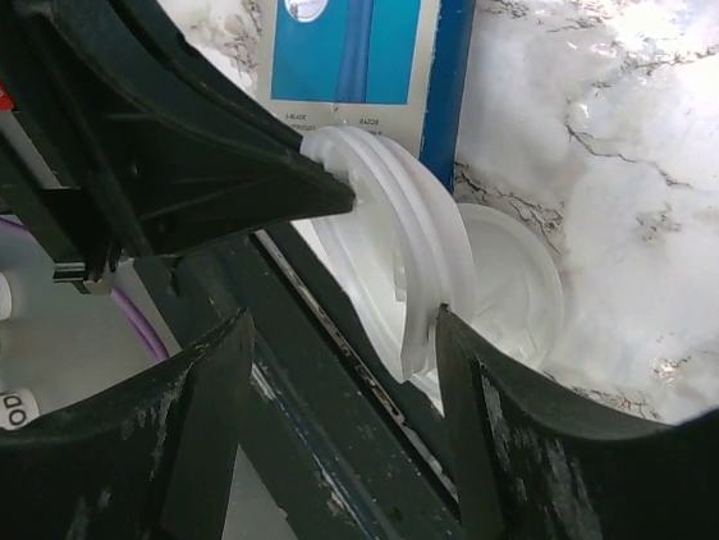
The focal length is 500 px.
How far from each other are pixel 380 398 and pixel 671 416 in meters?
0.15

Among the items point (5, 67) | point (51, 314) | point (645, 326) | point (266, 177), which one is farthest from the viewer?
point (51, 314)

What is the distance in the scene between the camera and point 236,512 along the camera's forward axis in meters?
0.39

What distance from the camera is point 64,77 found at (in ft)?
0.40

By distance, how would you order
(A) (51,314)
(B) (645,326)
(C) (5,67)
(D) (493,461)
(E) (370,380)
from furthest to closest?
1. (A) (51,314)
2. (E) (370,380)
3. (B) (645,326)
4. (C) (5,67)
5. (D) (493,461)

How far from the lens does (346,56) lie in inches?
9.62

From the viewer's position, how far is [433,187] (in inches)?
6.45

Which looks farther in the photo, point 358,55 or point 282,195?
point 358,55

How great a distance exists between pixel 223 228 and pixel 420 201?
79 mm

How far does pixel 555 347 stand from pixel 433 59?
0.457 ft

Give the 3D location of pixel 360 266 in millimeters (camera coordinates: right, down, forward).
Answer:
(0, -1, 212)

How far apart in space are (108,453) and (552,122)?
8.36 inches

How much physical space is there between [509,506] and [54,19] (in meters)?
0.13

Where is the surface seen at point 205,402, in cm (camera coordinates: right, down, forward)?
(-3.1, 2.7, 10.2)

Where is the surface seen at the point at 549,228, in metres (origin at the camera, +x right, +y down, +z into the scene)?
(0.085, -0.019, 0.224)

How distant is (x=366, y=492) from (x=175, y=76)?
25.9 centimetres

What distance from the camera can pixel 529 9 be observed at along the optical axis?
21.8cm

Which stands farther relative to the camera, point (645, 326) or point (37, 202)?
point (645, 326)

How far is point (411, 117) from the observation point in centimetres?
22.3

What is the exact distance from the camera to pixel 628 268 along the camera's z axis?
207mm

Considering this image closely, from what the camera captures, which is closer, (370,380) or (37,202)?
(37,202)

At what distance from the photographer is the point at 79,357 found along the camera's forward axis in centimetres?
53.0

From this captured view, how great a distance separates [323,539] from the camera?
33.3cm
